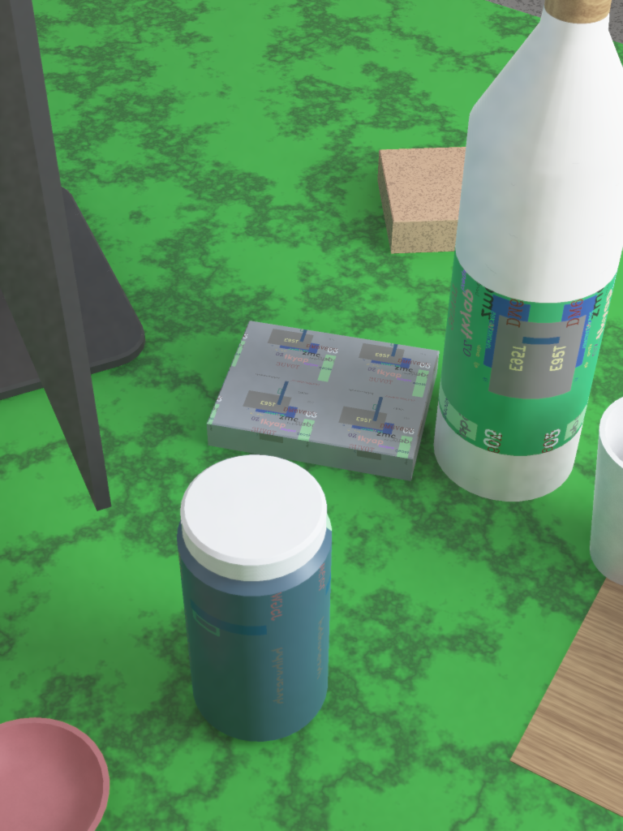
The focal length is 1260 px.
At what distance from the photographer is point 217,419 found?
0.780 m

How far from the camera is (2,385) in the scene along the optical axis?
2.679ft

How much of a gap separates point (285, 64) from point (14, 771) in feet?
2.339

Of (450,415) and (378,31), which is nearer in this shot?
(450,415)

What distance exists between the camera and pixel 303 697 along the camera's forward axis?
625 mm

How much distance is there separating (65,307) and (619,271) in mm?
496

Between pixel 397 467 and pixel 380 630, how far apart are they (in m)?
0.114

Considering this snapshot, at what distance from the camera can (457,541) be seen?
2.427 ft

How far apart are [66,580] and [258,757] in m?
0.158

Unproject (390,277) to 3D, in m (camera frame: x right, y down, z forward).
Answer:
(0.057, -0.100, 0.914)

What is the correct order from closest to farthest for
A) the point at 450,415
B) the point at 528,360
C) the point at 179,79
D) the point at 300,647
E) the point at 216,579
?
the point at 216,579 → the point at 300,647 → the point at 528,360 → the point at 450,415 → the point at 179,79

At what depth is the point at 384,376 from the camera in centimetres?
81.0

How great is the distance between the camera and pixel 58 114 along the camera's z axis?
106.8cm

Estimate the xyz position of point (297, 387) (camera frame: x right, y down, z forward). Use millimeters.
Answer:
(-9, -18, 801)

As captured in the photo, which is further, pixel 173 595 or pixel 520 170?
pixel 173 595

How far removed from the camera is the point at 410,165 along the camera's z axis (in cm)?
96.5

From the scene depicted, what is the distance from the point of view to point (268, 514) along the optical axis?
0.561 m

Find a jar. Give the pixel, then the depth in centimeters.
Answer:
[256, 595], 55.4 centimeters
